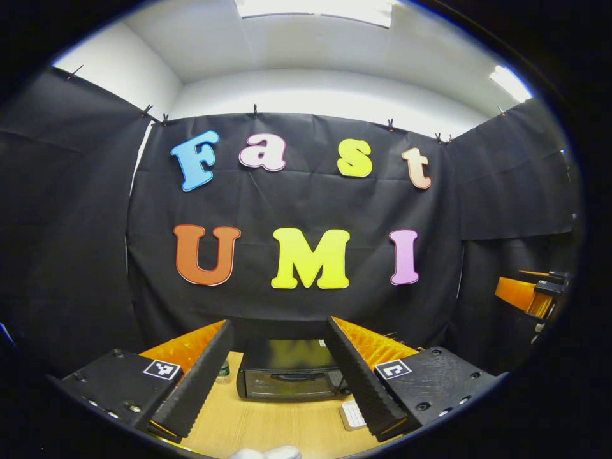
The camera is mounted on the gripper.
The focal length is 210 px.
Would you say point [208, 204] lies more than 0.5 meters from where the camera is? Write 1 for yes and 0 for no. 1
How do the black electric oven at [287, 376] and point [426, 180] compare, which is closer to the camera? black electric oven at [287, 376]
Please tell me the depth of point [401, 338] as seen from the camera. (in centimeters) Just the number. 82.0
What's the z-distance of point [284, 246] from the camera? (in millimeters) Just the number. 846
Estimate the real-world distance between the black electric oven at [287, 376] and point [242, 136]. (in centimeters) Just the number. 106.8
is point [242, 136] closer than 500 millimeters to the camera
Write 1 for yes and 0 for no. 0
